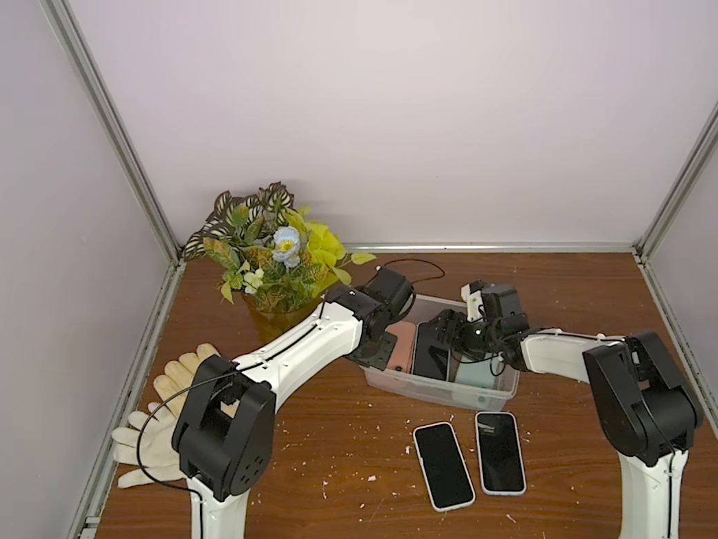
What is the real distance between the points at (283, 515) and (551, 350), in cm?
52.5
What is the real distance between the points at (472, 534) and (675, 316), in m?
0.72
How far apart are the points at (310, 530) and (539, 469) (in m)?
0.41
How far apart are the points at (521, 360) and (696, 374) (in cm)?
54.5
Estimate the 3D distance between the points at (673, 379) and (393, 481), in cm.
49.8
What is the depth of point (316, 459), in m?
0.90
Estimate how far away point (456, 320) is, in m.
0.93
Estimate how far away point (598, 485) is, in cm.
86.6
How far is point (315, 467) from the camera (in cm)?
89.6
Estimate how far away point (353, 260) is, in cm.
90.7
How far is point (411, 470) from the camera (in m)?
0.89
